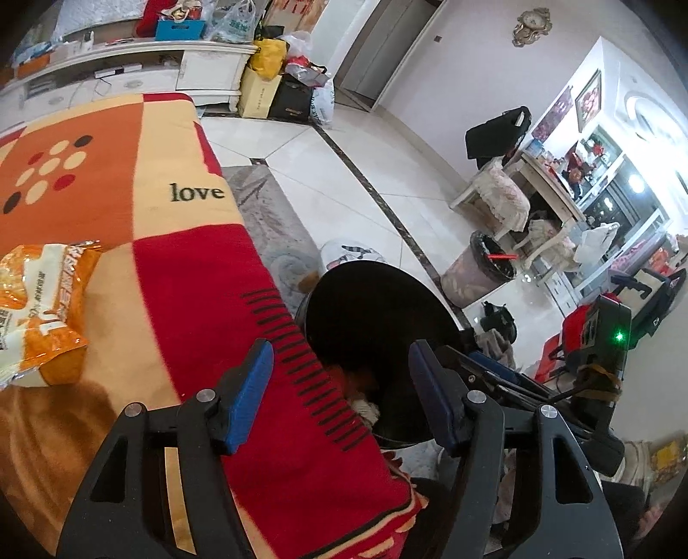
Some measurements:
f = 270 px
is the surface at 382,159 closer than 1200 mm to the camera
No
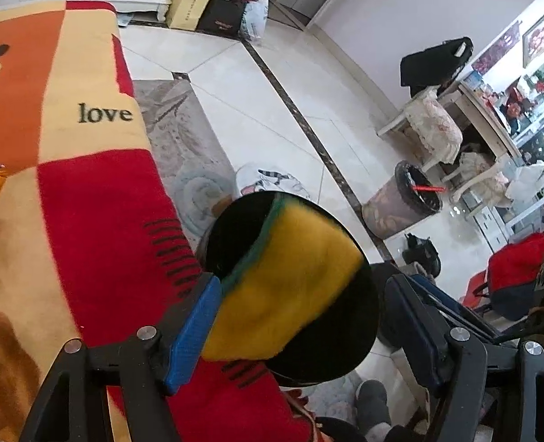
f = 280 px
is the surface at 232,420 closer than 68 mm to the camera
No
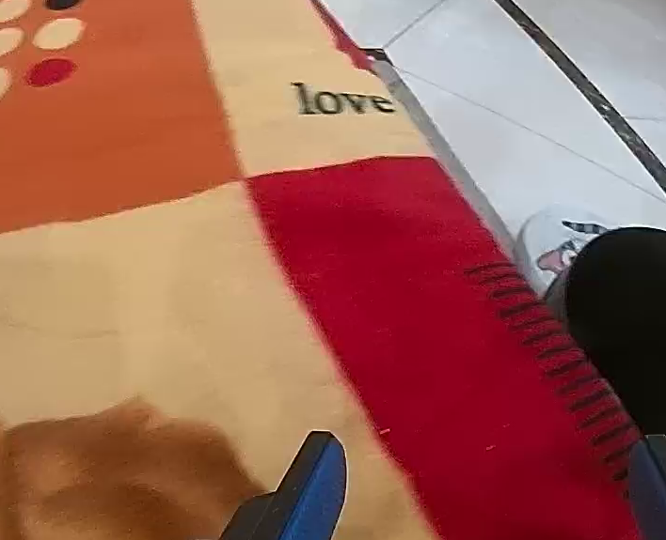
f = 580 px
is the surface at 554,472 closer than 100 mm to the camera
No
